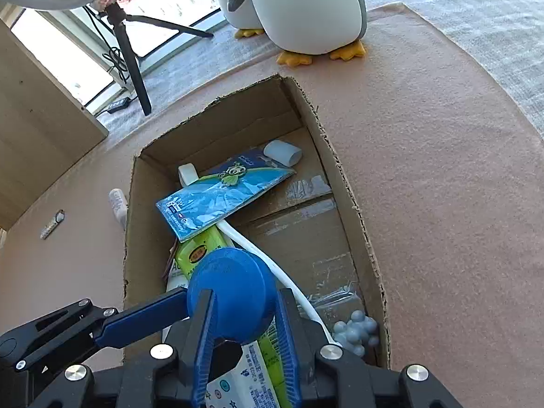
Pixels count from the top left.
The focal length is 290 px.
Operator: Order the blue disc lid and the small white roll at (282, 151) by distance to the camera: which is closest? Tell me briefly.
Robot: Closer: the blue disc lid
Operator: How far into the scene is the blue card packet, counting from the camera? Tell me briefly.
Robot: It's roughly 23.6 cm from the lens.
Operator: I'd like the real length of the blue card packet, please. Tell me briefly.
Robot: Looks like 10.5 cm.
